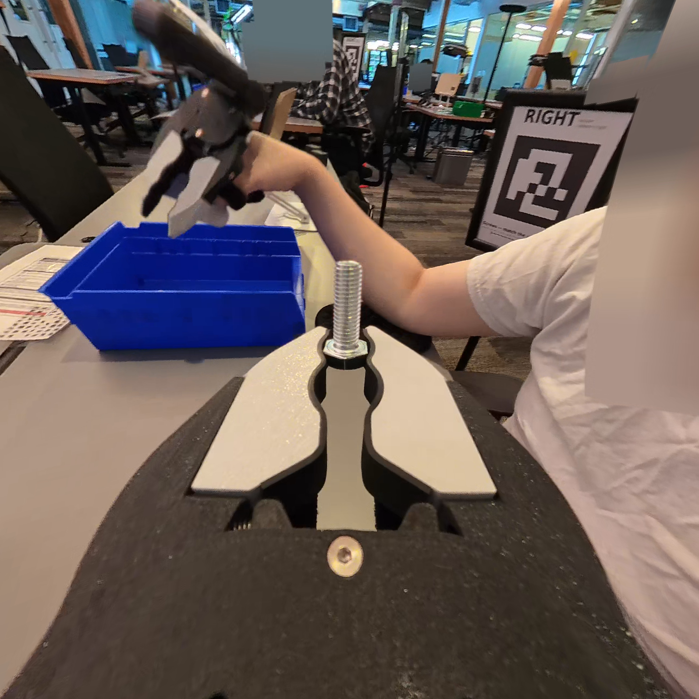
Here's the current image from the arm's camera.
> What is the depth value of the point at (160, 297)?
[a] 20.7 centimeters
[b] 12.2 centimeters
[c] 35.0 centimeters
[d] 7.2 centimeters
[c]
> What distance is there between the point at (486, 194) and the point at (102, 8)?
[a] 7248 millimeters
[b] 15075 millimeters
[a]
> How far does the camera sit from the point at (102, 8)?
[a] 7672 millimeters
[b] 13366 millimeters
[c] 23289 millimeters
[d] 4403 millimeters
[d]
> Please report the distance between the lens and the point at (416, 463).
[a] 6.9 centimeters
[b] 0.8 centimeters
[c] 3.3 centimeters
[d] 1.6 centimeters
[a]
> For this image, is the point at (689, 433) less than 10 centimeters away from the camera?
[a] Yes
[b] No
[b]
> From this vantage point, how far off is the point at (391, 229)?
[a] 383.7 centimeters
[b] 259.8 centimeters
[b]
